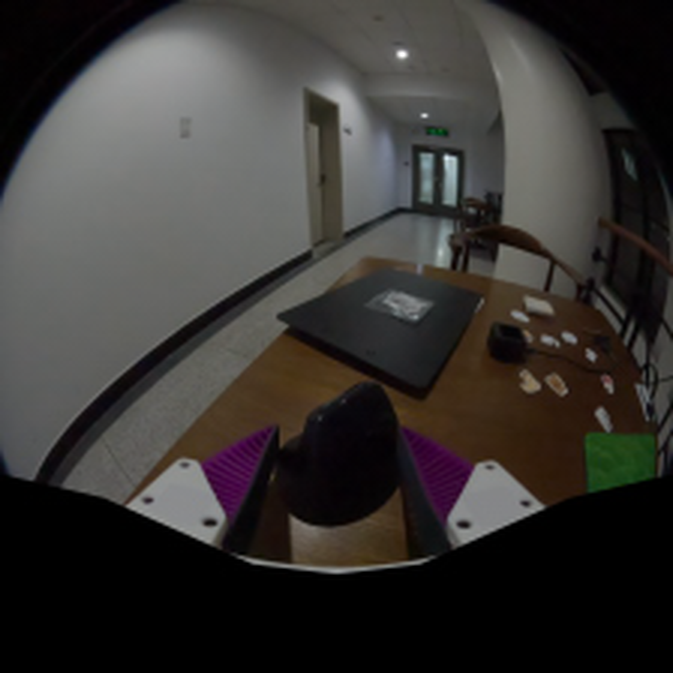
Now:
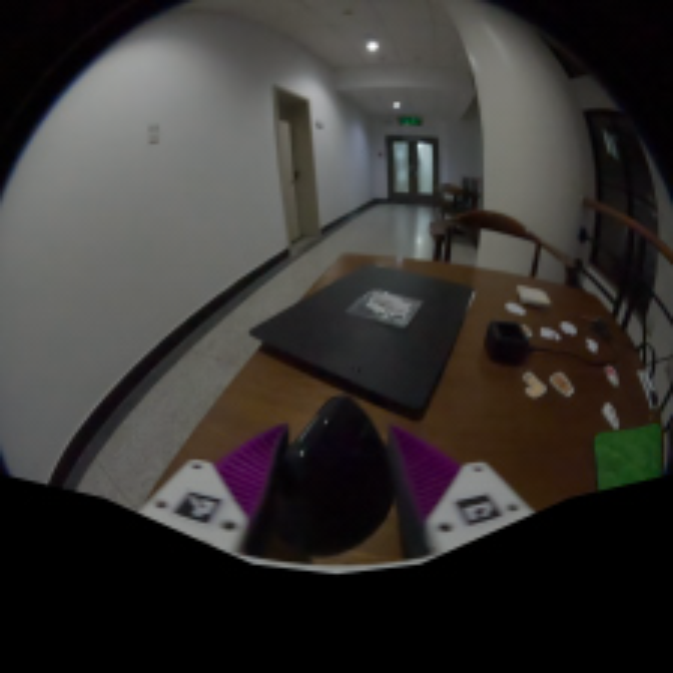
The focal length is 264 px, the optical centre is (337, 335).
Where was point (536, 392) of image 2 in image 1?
[530, 388]
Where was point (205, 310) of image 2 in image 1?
[225, 304]
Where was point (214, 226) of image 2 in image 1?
[240, 223]
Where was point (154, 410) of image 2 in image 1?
[167, 395]
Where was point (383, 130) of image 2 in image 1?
[409, 139]
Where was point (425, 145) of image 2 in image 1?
[450, 157]
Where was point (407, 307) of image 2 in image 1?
[419, 306]
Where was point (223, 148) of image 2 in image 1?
[253, 147]
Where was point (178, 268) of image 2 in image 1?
[202, 260]
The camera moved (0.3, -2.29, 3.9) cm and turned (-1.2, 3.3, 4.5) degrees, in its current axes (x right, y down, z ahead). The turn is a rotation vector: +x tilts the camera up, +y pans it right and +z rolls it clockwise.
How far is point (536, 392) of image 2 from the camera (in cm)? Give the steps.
Match in image 1: (530, 388)
Lens distortion: too large to triangulate
Depth ≈ 22.6 cm
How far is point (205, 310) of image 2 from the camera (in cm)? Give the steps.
Match in image 1: (225, 304)
Lens distortion: too large to triangulate
Depth ≈ 184.1 cm
